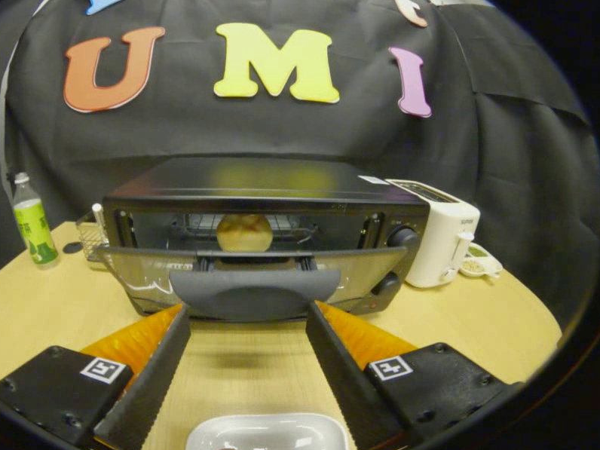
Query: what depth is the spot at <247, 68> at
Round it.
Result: About 51 centimetres
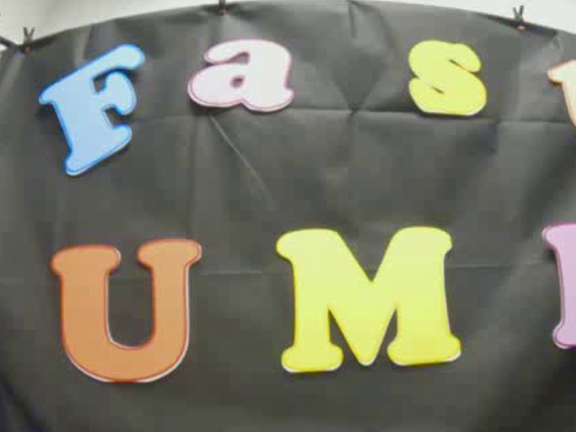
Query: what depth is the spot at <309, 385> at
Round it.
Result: About 74 centimetres
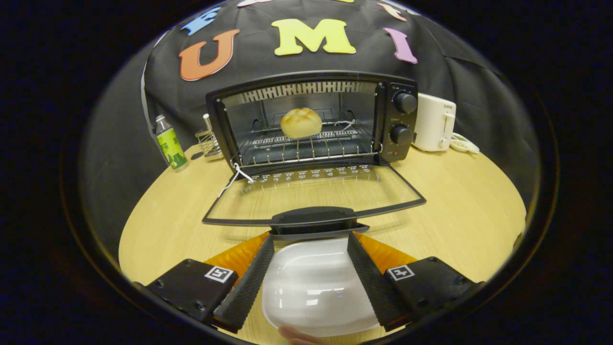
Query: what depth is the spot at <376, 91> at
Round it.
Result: About 18 centimetres
